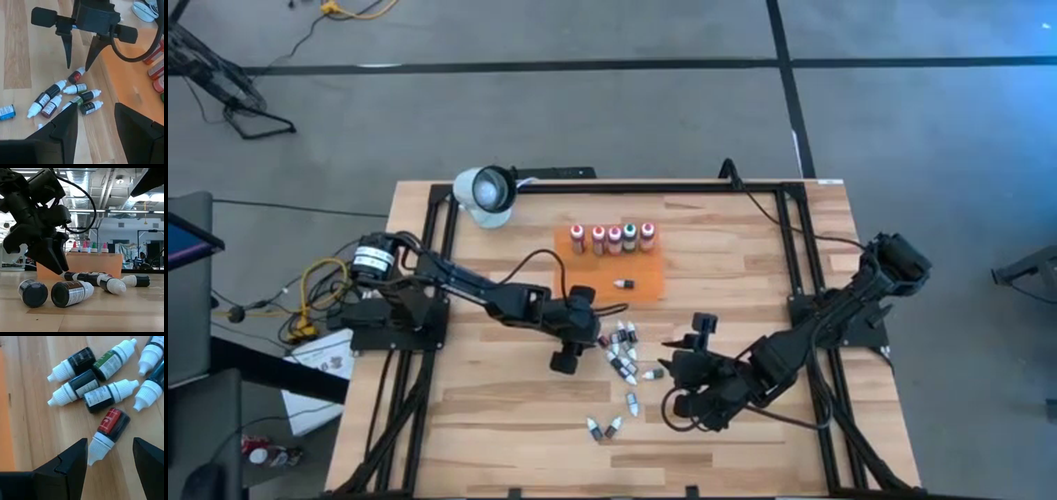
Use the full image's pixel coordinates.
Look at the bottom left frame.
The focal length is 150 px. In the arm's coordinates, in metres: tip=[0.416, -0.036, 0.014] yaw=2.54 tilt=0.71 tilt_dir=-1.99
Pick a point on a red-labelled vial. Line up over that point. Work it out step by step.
Red-labelled vial: pixel (108, 426)
Where the gripper would land: (111, 445)
Gap right in the image ~ -0.002 m
Gap up in the image ~ 0.014 m
Image right, in the arm's axes = (cos(yaw), sin(yaw)) = (cos(2.54), sin(2.54)) = (-0.824, 0.566)
Image up, in the arm's axes = (-sin(yaw), cos(yaw)) = (-0.566, -0.824)
Move = gap right * image right + gap up * image up = -0.002 * (-0.824, 0.566) + 0.014 * (-0.566, -0.824) = (-0.006, -0.013) m
Target = tip + move = (0.416, -0.036) + (-0.006, -0.013) = (0.410, -0.049) m
Distance to move = sqrt((-0.006)**2 + (-0.013)**2) = 0.014 m
Already lined up (within 0.02 m)? 0.014 < 0.02, so yes
